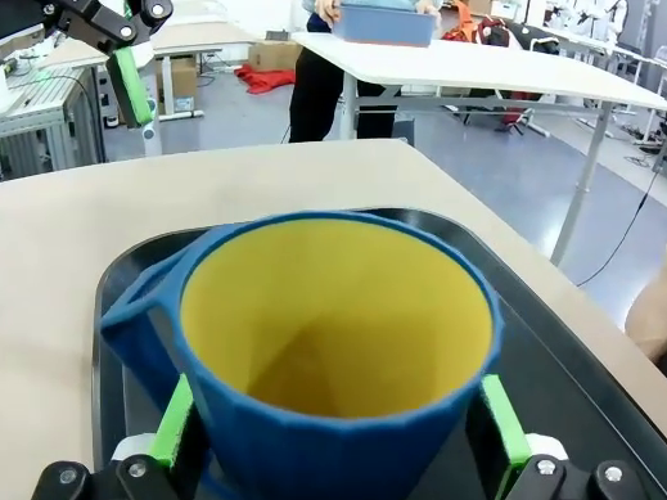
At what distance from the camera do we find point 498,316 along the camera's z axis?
10.3 cm

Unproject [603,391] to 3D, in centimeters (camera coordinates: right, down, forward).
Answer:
(15.4, 8.0, 22.6)

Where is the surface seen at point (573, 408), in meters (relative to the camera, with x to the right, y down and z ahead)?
(0.133, 0.087, 0.224)

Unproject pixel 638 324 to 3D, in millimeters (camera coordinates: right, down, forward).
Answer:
(302, 73, 388)

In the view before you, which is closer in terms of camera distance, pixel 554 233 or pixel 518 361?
pixel 518 361

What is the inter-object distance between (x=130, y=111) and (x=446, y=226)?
247mm

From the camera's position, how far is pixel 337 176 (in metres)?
0.44

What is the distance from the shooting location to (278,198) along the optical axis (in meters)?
0.40

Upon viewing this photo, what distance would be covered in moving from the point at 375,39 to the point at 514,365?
1.11 meters

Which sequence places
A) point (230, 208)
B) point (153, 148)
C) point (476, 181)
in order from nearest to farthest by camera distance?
point (230, 208) → point (153, 148) → point (476, 181)

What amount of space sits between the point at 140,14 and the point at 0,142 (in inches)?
70.55

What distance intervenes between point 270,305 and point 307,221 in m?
0.03

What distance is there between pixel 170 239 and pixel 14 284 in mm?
123

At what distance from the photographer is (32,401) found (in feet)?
0.67

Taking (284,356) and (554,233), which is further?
(554,233)

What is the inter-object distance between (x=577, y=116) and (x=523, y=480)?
4732 mm

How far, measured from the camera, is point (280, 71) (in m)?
3.74

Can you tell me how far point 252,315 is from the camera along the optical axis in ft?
0.42

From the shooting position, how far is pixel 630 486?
0.07 metres

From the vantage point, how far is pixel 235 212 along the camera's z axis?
0.37 m

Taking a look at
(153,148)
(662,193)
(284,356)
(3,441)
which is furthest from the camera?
(662,193)

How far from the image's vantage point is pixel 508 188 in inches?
101.06

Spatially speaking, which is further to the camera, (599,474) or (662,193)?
(662,193)
